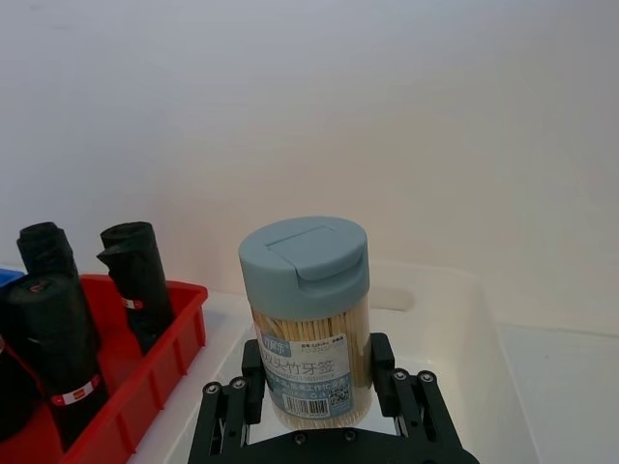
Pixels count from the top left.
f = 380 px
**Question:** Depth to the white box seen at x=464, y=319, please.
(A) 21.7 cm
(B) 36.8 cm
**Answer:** B

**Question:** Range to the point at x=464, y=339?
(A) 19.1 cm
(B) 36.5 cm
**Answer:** B

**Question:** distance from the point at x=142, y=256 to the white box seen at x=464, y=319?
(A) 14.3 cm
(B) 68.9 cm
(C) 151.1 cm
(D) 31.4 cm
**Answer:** D

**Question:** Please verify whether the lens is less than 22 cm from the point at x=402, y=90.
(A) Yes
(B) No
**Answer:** B

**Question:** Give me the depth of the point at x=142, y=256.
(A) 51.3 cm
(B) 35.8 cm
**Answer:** B

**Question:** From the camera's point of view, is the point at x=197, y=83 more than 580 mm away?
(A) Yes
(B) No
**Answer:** B

